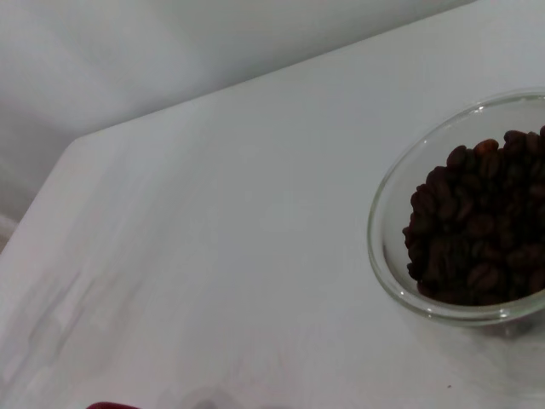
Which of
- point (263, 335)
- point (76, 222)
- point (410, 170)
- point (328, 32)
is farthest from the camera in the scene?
point (76, 222)

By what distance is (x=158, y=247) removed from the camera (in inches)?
17.79

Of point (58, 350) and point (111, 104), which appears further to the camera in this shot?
point (111, 104)

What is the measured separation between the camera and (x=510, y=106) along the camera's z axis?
0.614ft

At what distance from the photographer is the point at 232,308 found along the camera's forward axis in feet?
1.131

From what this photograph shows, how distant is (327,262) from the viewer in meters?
0.311

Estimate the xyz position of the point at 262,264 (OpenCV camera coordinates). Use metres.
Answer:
(-0.011, 0.040, 0.349)

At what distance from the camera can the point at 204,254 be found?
0.400 meters

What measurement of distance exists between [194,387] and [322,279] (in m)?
0.108

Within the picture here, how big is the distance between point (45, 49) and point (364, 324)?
49.2 centimetres

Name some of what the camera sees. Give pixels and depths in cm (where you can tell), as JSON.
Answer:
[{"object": "red cup", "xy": [111, 406]}, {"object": "beans", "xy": [477, 221], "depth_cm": 18.6}, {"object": "glass", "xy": [383, 231]}]

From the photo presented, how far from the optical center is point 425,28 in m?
0.375

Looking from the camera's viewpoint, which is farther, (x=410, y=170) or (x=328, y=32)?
(x=328, y=32)

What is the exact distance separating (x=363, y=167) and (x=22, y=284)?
45.6 cm

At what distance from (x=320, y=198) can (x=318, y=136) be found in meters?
0.061

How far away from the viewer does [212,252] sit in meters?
0.396

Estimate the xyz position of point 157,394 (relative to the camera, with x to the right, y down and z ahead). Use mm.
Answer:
(-81, 126, 348)

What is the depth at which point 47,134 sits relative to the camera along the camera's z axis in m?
0.783
